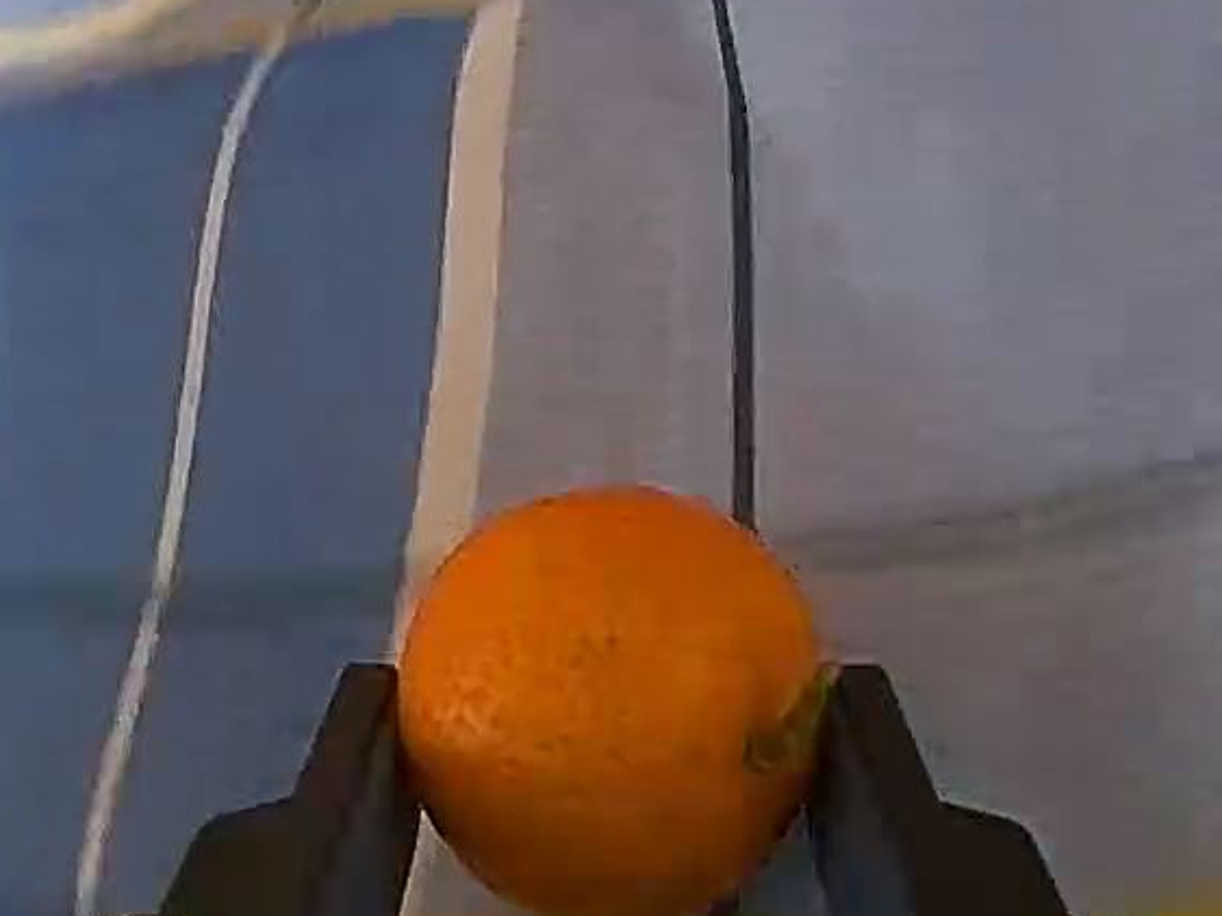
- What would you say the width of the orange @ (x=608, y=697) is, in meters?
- 0.038 meters
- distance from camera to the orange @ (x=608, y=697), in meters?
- 0.103 meters
